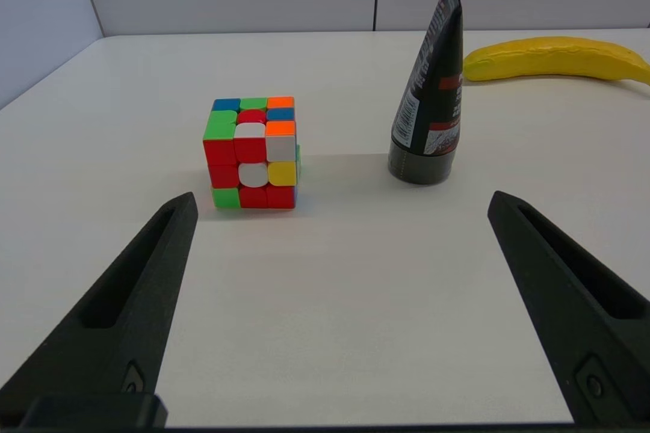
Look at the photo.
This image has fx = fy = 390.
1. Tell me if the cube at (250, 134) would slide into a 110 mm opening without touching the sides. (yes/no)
yes
